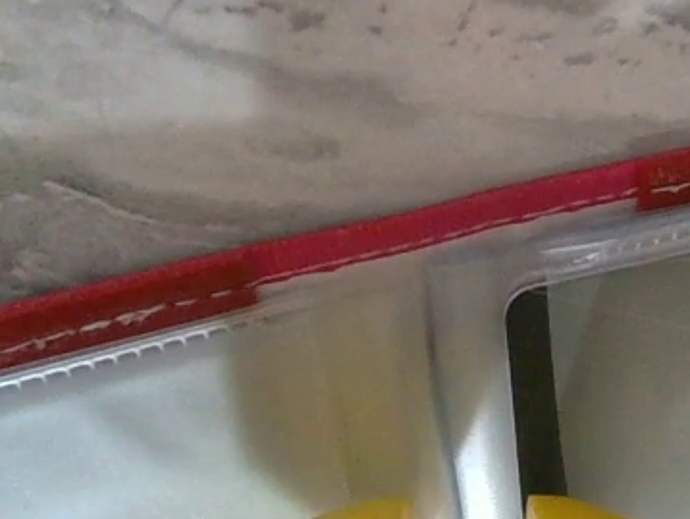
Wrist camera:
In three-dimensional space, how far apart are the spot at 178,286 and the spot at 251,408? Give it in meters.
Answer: 0.015 m
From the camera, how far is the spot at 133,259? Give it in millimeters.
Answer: 78 mm
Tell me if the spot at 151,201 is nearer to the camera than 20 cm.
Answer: yes
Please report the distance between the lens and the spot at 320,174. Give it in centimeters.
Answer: 7.7 cm
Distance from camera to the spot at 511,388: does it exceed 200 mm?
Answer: no
